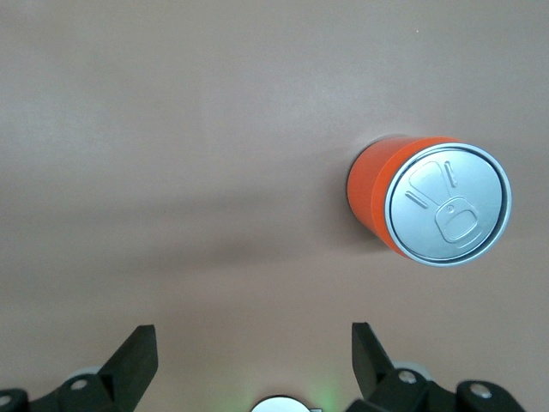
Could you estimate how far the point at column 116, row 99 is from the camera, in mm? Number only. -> 600
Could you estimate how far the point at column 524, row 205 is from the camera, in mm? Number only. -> 628
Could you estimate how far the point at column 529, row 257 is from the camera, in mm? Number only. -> 649
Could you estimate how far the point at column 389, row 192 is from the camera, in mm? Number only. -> 426
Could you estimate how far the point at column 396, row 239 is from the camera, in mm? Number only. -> 435
